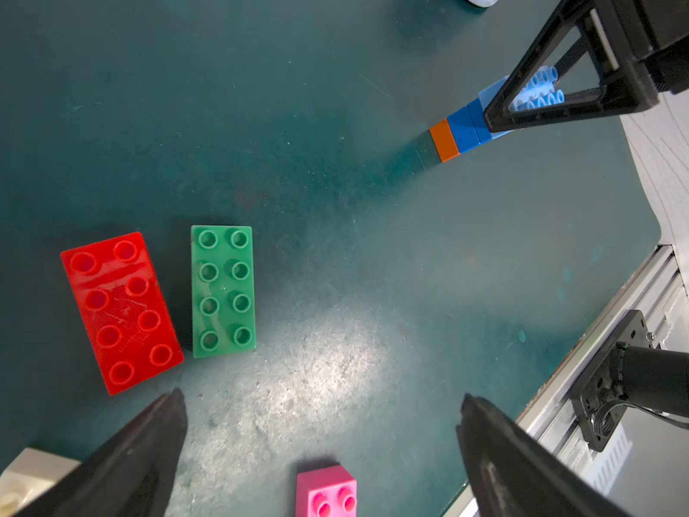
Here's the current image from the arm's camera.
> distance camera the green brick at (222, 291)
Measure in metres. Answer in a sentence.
Seen from the camera, the green brick at (222, 291) lies at a depth of 0.147 m.
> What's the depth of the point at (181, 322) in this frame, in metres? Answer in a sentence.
The camera is separated from the point at (181, 322) by 0.153 m.
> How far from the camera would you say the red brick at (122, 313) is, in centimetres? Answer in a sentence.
The red brick at (122, 313) appears at a camera distance of 12.6 cm.
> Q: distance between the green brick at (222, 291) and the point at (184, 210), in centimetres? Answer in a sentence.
The segment joining the green brick at (222, 291) and the point at (184, 210) has a length of 5.1 cm.
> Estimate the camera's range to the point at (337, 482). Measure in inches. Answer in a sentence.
The point at (337, 482) sits 6.7 in from the camera.
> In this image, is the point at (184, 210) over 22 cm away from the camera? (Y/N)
N.
